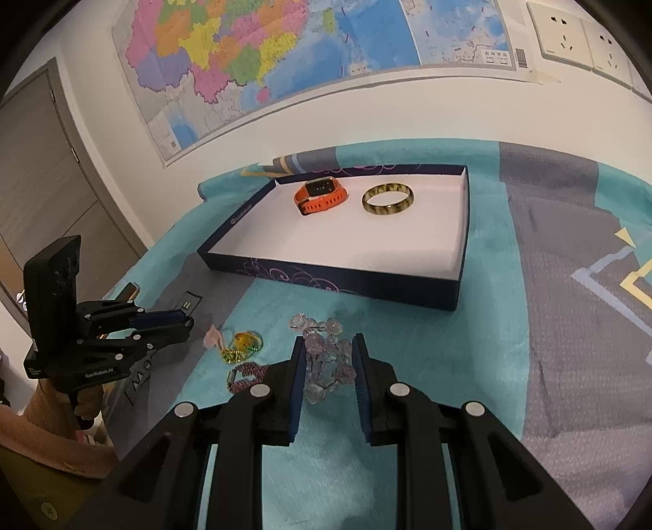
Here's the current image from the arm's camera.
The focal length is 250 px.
Prompt: Tell me the distance between the camera and the point at x=280, y=295. Use centimeters.
Response: Depth: 22.9 centimetres.

Prompt: Tell me the distance between the camera and the point at x=387, y=223. Use centimeters.
Response: Depth: 25.1 centimetres.

Prompt: Tell me the distance between the camera and the point at x=244, y=78. Use centimeters.
Response: Depth: 32.9 centimetres.

Prompt: Tell me the distance between the camera and the point at x=138, y=432. Use centimeters.
Response: Depth: 15.5 centimetres.

Prompt: Tell me the distance between the camera and the point at x=493, y=453. Use centimeters.
Response: Depth: 4.8 centimetres.

Prompt: Tell me the distance between the camera and the point at x=391, y=159. Use centimeters.
Response: Depth: 33.3 centimetres.

Prompt: Work out how far the point at x=474, y=124 is from the camera's viewpoint. Use centimeters.
Response: Depth: 24.8 centimetres.

